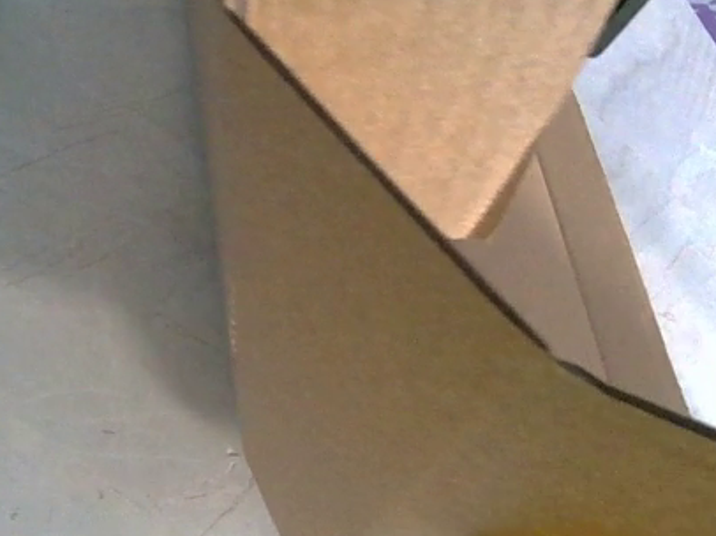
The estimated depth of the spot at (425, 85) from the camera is 0.078 meters.
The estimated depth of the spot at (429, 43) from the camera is 0.074 meters.
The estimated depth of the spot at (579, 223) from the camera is 0.353 meters.
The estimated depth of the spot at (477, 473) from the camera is 0.078 meters.
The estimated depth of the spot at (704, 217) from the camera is 0.436 meters.
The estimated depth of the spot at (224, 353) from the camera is 0.215 meters.
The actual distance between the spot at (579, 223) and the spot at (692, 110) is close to 0.195 meters.
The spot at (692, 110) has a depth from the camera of 0.490 meters.
